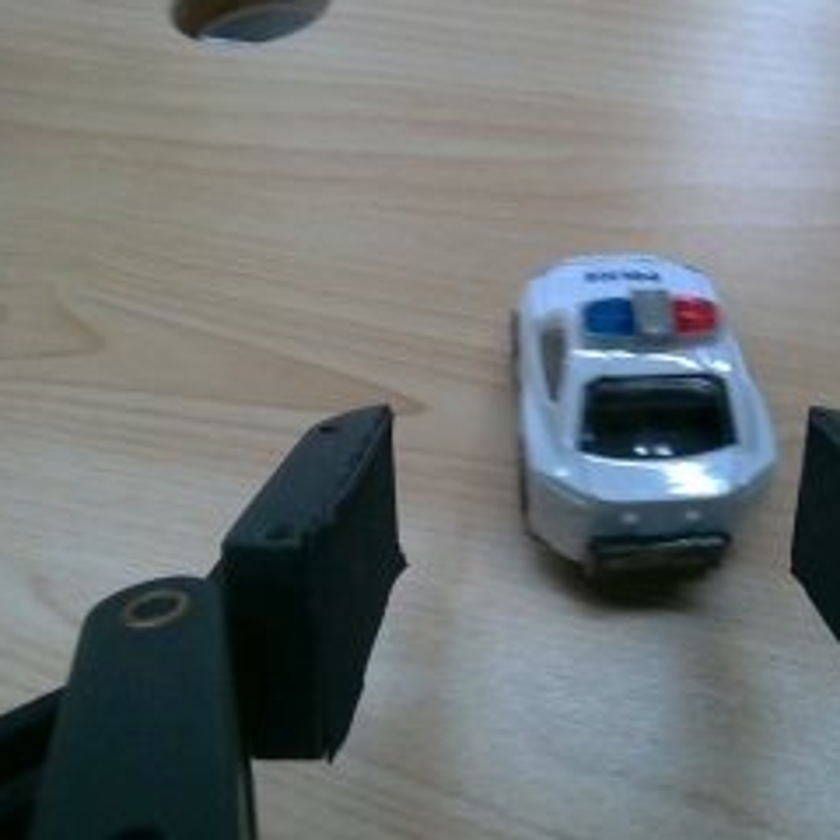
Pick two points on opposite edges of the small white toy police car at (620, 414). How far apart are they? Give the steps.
Actual size: about 3.8 cm
Edges: (524, 420), (765, 405)
Size in pixels = sqrt((765 - 524)^2 + (420 - 405)^2) = 241 px
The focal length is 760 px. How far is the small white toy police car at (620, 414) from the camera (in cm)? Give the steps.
Depth = focal length * actual size / size in pixels = 760 * 3.8 / 241 = 12.0 cm
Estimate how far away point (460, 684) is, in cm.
12.3
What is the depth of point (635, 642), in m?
0.13
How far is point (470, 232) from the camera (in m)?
0.18
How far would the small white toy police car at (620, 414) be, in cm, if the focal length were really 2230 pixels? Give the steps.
Depth = focal length * actual size / size in pixels = 2230 * 3.8 / 241 = 35.2 cm
